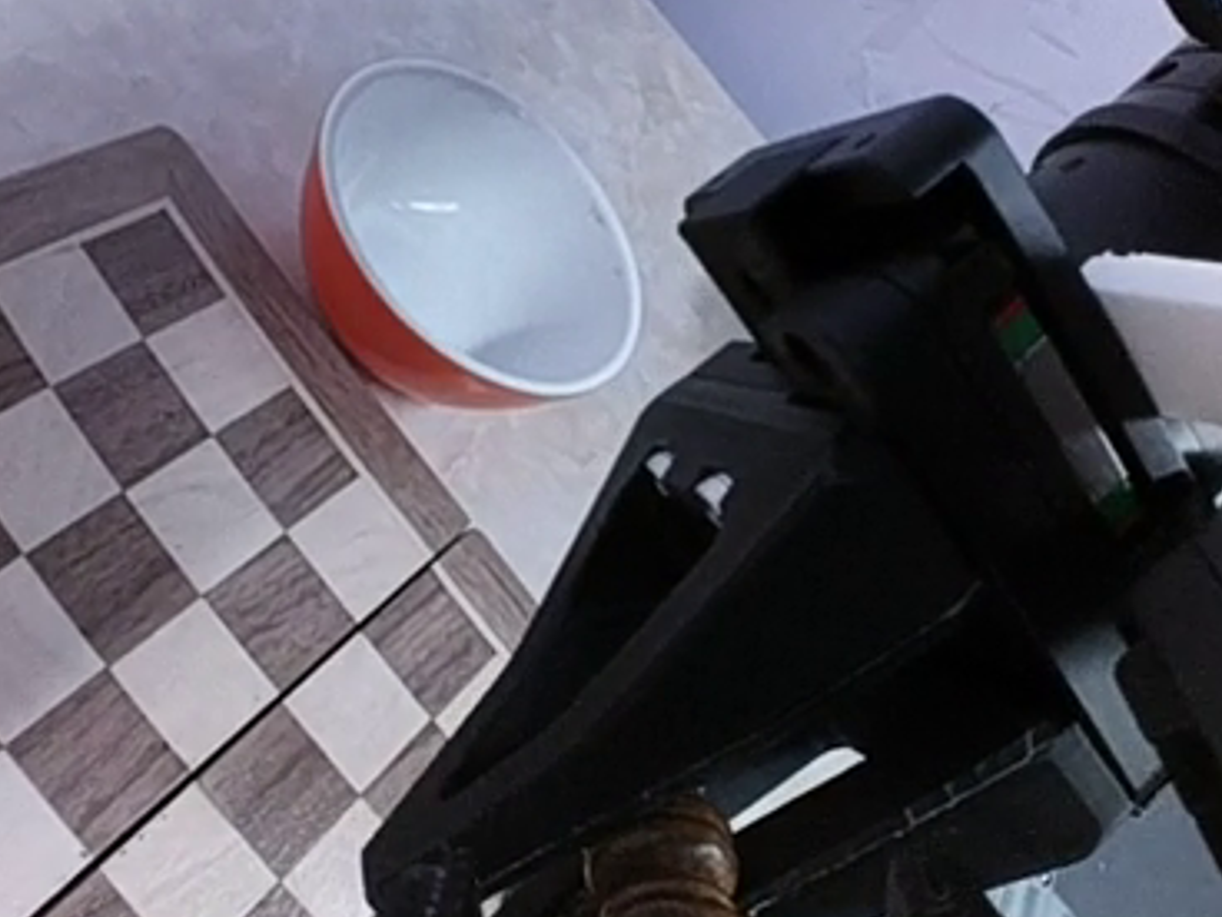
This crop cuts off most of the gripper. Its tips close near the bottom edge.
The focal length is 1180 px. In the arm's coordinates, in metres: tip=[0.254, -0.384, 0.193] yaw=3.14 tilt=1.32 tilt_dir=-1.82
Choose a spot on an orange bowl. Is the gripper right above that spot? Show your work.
Orange bowl: at (469, 260)
Going straight down, the gripper lands at: (683, 912)
Offset right in the image ≈ 0.059 m (measured in the arm's xy plane; from this camera angle, the point appears left of the landing spot)
Offset up in the image ≈ 0.253 m
Image right, in the arm's axes = (cos(yaw), sin(yaw)) = (cos(3.14), sin(3.14)) = (-1.000, 0.002)
Image up, in the arm's axes = (-sin(yaw), cos(yaw)) = (-0.002, -1.000)
Move = offset right × image right + offset up × image up = 0.059 × (-1.000, 0.002) + 0.253 × (-0.002, -1.000) = (-0.060, -0.253) m
New position = tip + move = (0.254, -0.384) + (-0.060, -0.253) = (0.194, -0.637) m
Length of the move = √((-0.060)² + (-0.253)²) = 0.260 m
Lined up (within 0.02 m)? 0.260 ≥ 0.02, so no
